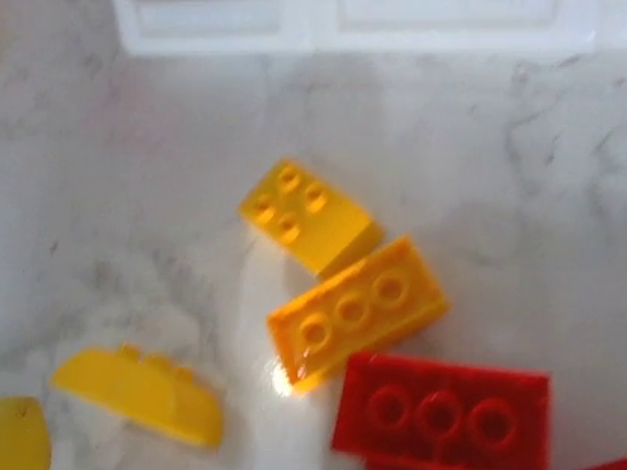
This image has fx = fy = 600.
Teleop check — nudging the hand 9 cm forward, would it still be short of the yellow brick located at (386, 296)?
yes
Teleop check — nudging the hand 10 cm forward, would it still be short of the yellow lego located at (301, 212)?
yes
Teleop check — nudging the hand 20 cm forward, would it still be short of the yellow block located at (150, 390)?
no
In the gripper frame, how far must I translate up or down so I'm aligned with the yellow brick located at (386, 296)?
down by 5.0 cm
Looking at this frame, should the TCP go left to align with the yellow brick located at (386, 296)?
no
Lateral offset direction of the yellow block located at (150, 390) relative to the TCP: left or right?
left
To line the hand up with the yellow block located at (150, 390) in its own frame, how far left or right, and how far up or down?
left by 6.7 cm, then down by 7.6 cm
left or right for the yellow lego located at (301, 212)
left
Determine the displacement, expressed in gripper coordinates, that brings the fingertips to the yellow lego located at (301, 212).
left by 1.6 cm, then down by 3.1 cm, then forward by 14.6 cm
